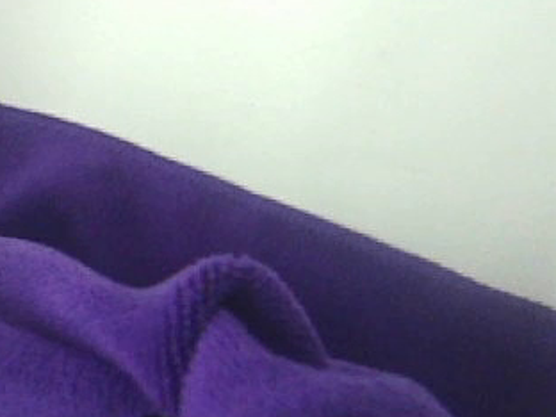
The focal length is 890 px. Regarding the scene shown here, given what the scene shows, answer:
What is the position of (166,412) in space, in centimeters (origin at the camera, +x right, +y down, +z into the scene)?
(-1.5, 2.7, 11.8)

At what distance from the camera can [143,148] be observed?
283mm

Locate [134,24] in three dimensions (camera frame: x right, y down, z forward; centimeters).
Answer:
(-4.9, -6.3, 30.3)

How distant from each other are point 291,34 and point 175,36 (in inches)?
1.55

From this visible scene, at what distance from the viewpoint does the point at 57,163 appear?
0.908 ft

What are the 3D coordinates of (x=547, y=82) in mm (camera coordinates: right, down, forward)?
(76, -35, 265)

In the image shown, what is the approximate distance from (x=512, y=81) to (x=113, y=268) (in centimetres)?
12.8

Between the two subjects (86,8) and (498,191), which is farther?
(86,8)

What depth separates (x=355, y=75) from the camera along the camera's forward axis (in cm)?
27.9

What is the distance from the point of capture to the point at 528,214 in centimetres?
25.6

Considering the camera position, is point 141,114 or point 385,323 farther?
point 141,114

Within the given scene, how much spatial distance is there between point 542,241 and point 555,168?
2.1 cm

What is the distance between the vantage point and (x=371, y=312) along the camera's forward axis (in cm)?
24.5

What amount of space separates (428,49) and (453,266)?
6.7cm

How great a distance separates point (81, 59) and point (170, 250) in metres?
0.09

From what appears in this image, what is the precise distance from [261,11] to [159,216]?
7.7 centimetres

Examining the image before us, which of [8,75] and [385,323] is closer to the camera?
[385,323]

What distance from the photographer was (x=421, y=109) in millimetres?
271

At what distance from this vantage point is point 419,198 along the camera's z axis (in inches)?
10.40

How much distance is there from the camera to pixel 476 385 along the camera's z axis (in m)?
0.23

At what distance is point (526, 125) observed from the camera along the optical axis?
10.35 inches
